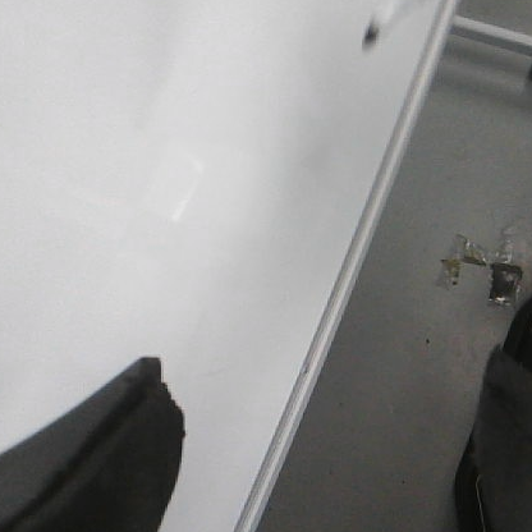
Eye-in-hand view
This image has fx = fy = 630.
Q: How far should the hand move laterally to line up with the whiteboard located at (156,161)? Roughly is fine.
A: Left by 7 centimeters
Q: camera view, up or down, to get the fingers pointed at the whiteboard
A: Up
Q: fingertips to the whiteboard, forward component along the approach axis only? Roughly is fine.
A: 18 centimeters
